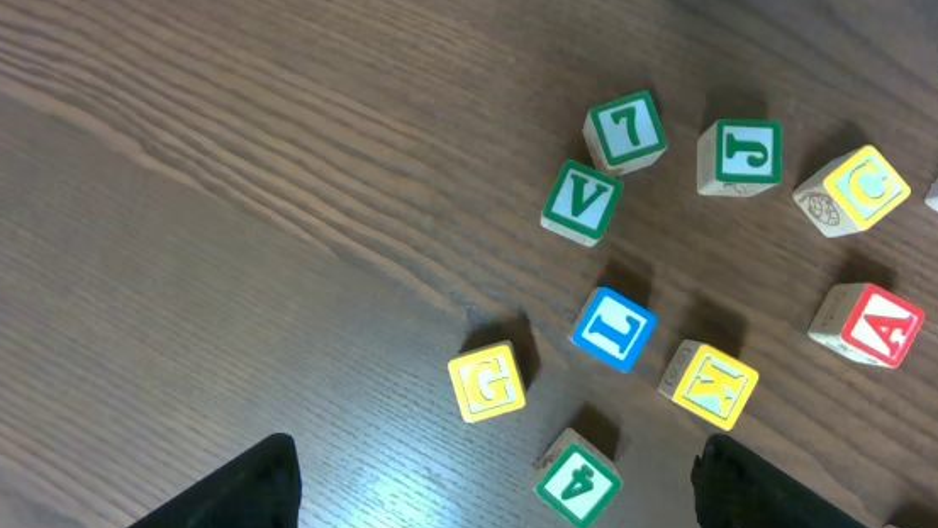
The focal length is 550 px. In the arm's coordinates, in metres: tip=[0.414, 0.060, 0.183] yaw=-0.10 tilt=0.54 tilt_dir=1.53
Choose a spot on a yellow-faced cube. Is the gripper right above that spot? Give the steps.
Yellow-faced cube: at (485, 381)
Spot straight below the gripper: (502, 375)
Offset right in the image ≈ -0.008 m
Offset up in the image ≈ -0.003 m
Image right, in the arm's axes = (cos(yaw), sin(yaw)) = (cos(-0.10), sin(-0.10)) = (0.995, -0.100)
Image up, in the arm's axes = (-sin(yaw), cos(yaw)) = (0.100, 0.995)
Move = offset right × image right + offset up × image up = -0.008 × (0.995, -0.100) + (-0.003) × (0.100, 0.995) = (-0.008, -0.002) m
New position = tip + move = (0.414, 0.060) + (-0.008, -0.002) = (0.406, 0.058) m
Distance to move = √((-0.008)² + (-0.002)²) = 0.008 m
Lined up (within 0.02 m)? 0.008 < 0.02, so yes
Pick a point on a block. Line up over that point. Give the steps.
Block: at (709, 382)
Spot straight below the gripper: (502, 375)
Offset right in the image ≈ 0.094 m
Offset up in the image ≈ -0.002 m
Image right, in the arm's axes = (cos(yaw), sin(yaw)) = (cos(-0.10), sin(-0.10)) = (0.995, -0.100)
Image up, in the arm's axes = (-sin(yaw), cos(yaw)) = (0.100, 0.995)
Move = offset right × image right + offset up × image up = 0.094 × (0.995, -0.100) + (-0.002) × (0.100, 0.995) = (0.093, -0.011) m
New position = tip + move = (0.414, 0.060) + (0.093, -0.011) = (0.507, 0.049) m
Distance to move = √(0.093² + (-0.011)²) = 0.094 m
Lined up before moving (within 0.02 m)? 0.094 ≥ 0.02, so no
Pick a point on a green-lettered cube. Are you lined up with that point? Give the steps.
Green-lettered cube: at (738, 150)
Spot straight below the gripper: (502, 375)
Offset right in the image ≈ 0.108 m
Offset up in the image ≈ 0.105 m
Image right, in the arm's axes = (cos(yaw), sin(yaw)) = (cos(-0.10), sin(-0.10)) = (0.995, -0.100)
Image up, in the arm's axes = (-sin(yaw), cos(yaw)) = (0.100, 0.995)
Move = offset right × image right + offset up × image up = 0.108 × (0.995, -0.100) + 0.105 × (0.100, 0.995) = (0.118, 0.094) m
New position = tip + move = (0.414, 0.060) + (0.118, 0.094) = (0.532, 0.154) m
Distance to move = √(0.118² + 0.094²) = 0.151 m
Lined up (within 0.02 m)? 0.151 ≥ 0.02, so no
